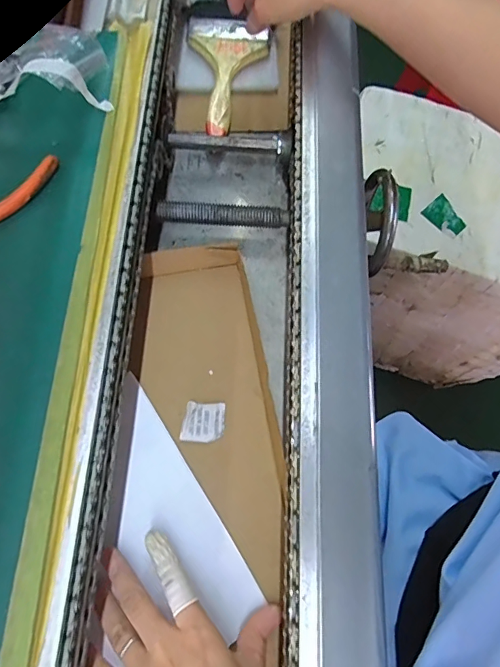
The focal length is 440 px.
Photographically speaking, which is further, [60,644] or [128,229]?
[128,229]

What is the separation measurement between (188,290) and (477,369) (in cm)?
71.6

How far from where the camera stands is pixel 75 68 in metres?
0.315

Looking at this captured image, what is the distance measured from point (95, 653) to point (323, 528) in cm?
18.6

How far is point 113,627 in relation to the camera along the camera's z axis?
30.1 centimetres

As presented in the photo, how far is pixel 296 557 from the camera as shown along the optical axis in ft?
0.852

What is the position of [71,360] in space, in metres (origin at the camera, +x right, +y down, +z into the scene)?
(-0.114, 0.017, 0.279)

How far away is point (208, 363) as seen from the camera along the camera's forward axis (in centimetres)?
39.8

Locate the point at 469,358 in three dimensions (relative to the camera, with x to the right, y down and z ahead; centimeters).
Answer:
(43.5, 5.0, 86.3)

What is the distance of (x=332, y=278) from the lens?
0.307m

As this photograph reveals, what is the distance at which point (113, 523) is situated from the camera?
344mm

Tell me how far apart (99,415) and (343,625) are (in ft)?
0.615

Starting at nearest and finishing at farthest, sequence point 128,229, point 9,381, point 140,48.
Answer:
point 9,381 < point 128,229 < point 140,48

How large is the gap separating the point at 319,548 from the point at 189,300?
9.71 inches

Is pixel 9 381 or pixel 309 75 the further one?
pixel 309 75

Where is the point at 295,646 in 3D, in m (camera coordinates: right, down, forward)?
(0.026, 0.177, 0.247)

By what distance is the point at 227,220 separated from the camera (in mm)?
414

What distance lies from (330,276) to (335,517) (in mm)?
157

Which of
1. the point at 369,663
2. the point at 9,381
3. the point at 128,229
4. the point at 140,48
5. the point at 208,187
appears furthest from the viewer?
the point at 208,187

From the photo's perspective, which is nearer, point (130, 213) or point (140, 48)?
point (130, 213)

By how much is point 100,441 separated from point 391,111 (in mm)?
676

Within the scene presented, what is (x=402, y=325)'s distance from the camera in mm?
832

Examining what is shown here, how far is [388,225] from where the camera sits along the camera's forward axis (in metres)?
0.381
